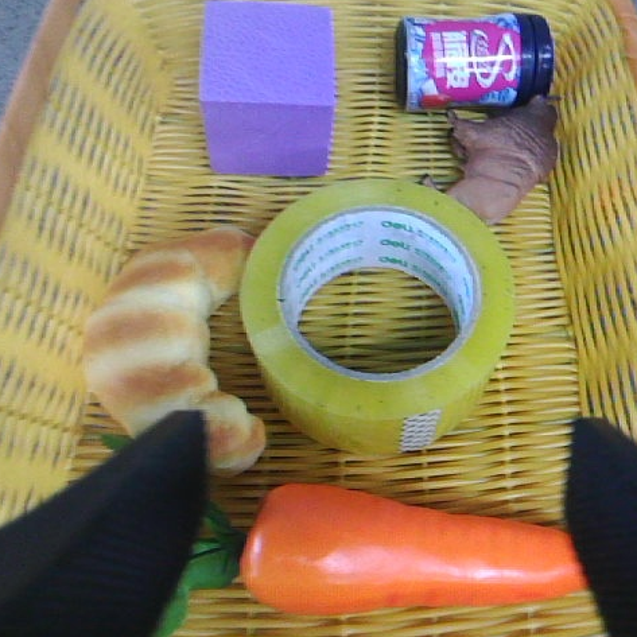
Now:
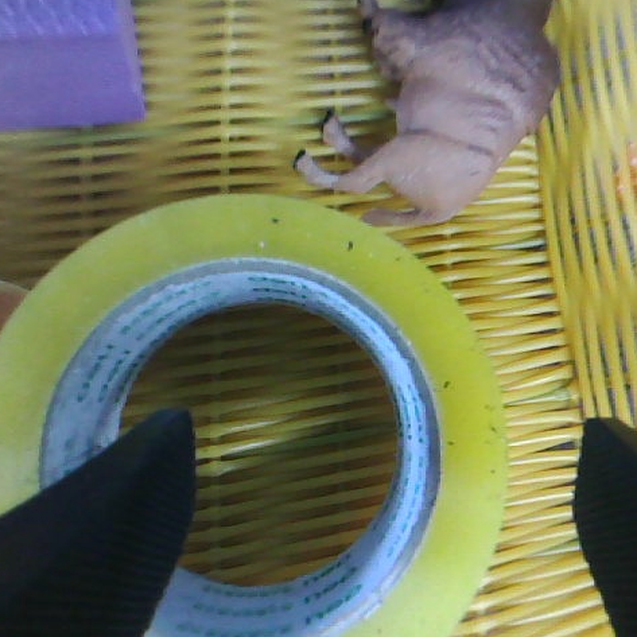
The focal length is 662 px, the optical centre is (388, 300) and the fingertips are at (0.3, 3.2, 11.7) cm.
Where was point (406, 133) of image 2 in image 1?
[469, 177]
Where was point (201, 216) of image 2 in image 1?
[361, 186]
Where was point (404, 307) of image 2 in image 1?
[462, 231]
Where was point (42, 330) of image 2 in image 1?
[280, 231]
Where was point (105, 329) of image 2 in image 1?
[312, 232]
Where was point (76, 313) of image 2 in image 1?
[298, 223]
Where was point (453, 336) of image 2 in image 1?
[488, 246]
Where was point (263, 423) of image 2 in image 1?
[376, 332]
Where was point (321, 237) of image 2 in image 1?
[421, 198]
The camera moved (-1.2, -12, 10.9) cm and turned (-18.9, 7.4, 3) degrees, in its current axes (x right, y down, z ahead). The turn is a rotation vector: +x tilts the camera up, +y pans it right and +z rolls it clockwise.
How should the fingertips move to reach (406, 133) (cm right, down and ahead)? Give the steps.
Same point in image 1: (469, 177)
Lens distortion: small
Corrected for the turn = (469, 177) rotated by (18.9, -7.4, -3) degrees = (374, -74)
Disparity in y = -74 - 133 = -207 px
Pixels from centre = -74 - 300 = -374 px
Depth = (focal length * move down - pixels from centre * move ahead) / disparity = (662 * (-12) - (-374) * 10.9) / (-207) = (-7944 - (-4076.6)) / (-207) = -3867.4 / (-207) = 18.7 cm
Right of the camera = (x - centre x) * depth / focal length = (406 - 388) * 18.7 / 662 = 0.5 cm
Down from the camera = (y - centre y) * depth / focal length = (133 - 300) * 18.7 / 662 = -4.7 cm
Offset = (right, down, depth) - fingertips = (0.5, -4.7, 18.7) - (0.3, 3.2, 11.7) = (0.2, -7.9, 7.0) cm
Between the fingers? no
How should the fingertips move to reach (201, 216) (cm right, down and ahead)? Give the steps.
Same point in image 1: (361, 186)
Lens distortion: small
Corrected for the turn = (361, 186) rotated by (18.9, -7.4, -3) degrees = (252, -62)
Disparity in y = -62 - 216 = -278 px
Pixels from centre = -62 - 300 = -362 px
Depth = (focal length * move down - pixels from centre * move ahead) / disparity = (662 * (-12) - (-362) * 10.9) / (-278) = (-7944 - (-3945.8)) / (-278) = -3998.2 / (-278) = 14.4 cm
Right of the camera = (x - centre x) * depth / focal length = (201 - 388) * 14.4 / 662 = -4.1 cm
Down from the camera = (y - centre y) * depth / focal length = (216 - 300) * 14.4 / 662 = -1.8 cm
Offset = (right, down, depth) - fingertips = (-4.1, -1.8, 14.4) - (0.3, 3.2, 11.7) = (-4.4, -5.0, 2.7) cm
Between the fingers? no
